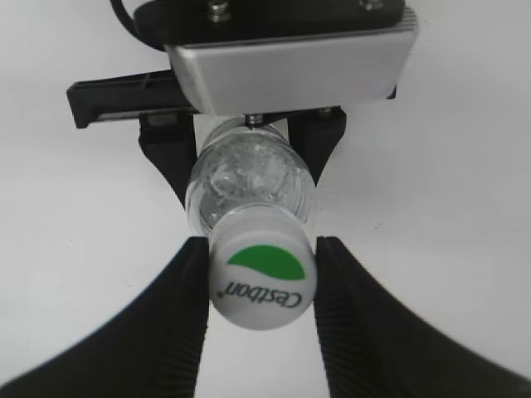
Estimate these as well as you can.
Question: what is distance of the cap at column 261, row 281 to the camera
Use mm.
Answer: Approximately 110 mm.

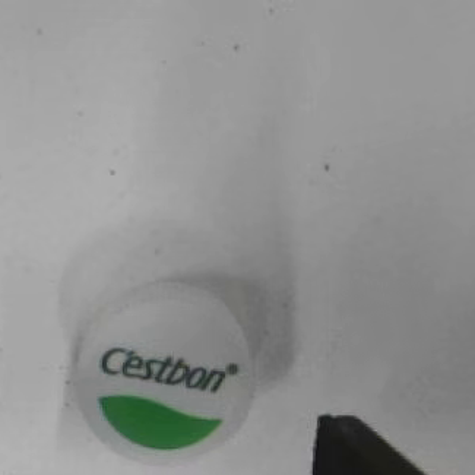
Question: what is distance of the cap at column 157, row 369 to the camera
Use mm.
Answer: Approximately 113 mm.

